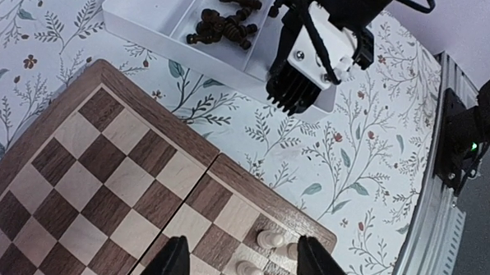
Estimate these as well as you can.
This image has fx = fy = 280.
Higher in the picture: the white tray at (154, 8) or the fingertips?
The white tray at (154, 8) is higher in the picture.
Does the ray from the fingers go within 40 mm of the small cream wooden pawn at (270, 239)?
No
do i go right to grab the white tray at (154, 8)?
No
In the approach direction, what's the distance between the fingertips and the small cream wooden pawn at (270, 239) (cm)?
About 8.4 cm along the axis.
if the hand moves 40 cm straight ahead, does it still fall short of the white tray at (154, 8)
No
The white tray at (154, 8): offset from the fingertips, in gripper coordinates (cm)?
Using the gripper's own axes, the move from the fingertips to the white tray at (154, 8) is 10.4 cm to the left, 6.1 cm up and 26.1 cm forward.
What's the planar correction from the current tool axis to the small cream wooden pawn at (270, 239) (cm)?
The gripper should go 2.2 cm to the right and 10.3 cm down.
